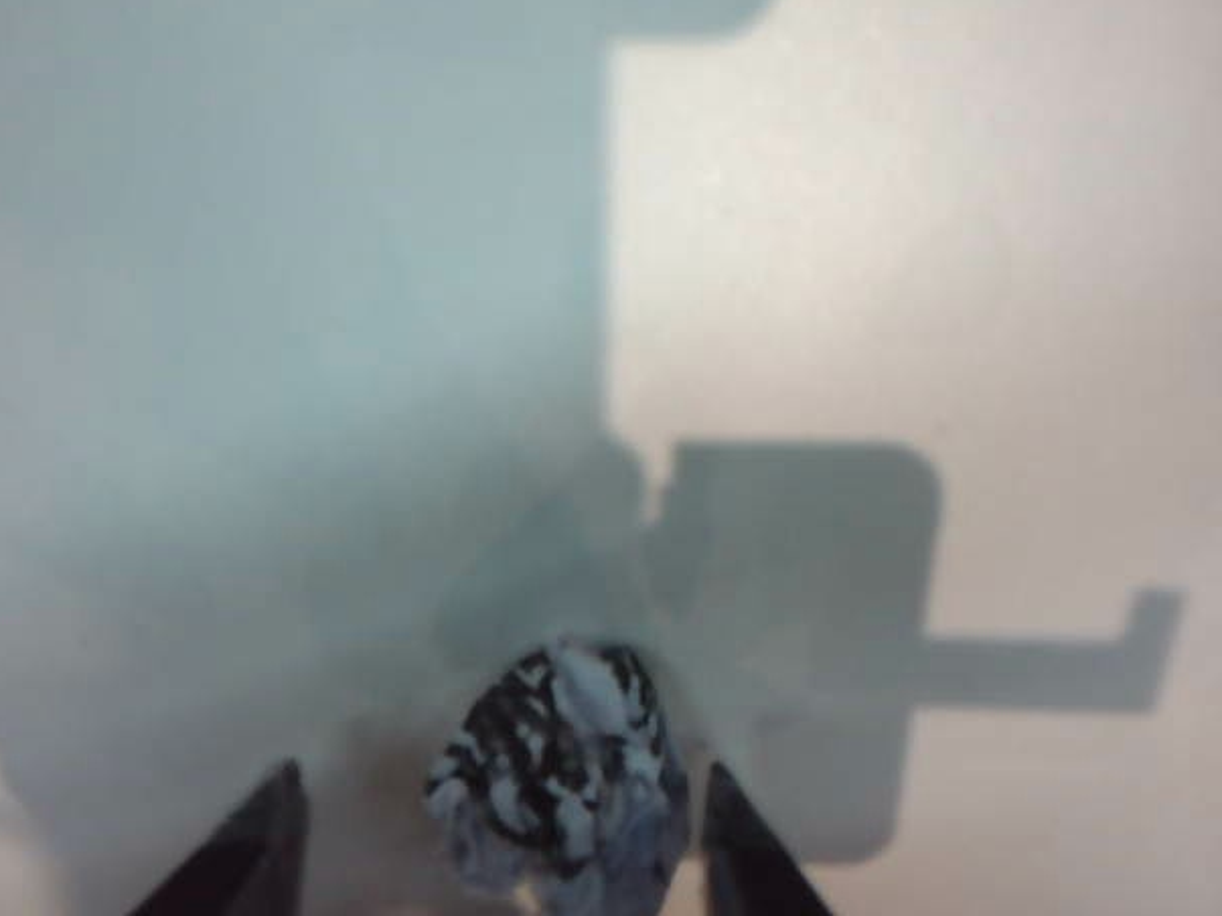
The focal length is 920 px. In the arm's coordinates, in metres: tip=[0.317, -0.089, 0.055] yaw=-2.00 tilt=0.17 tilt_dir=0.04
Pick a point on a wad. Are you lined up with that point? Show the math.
Wad: pixel (564, 765)
Going straight down, the gripper lands at: (513, 750)
Error right in the picture ~ 0.006 m
Error up in the picture ~ -0.001 m
Picture right, in the arm's axes = (cos(yaw), sin(yaw)) = (cos(-2.00), sin(-2.00)) = (-0.416, -0.909)
Picture up, in the arm's axes = (-sin(yaw), cos(yaw)) = (0.909, -0.416)
Move = error right * picture right + error up * picture up = 0.006 * (-0.416, -0.909) + (-0.001) * (0.909, -0.416) = (-0.003, -0.005) m
Goal = tip + move = (0.317, -0.089) + (-0.003, -0.005) = (0.314, -0.094) m
Distance to move = sqrt((-0.003)**2 + (-0.005)**2) = 0.006 m
Lined up (within 0.02 m)? 0.006 < 0.02, so yes
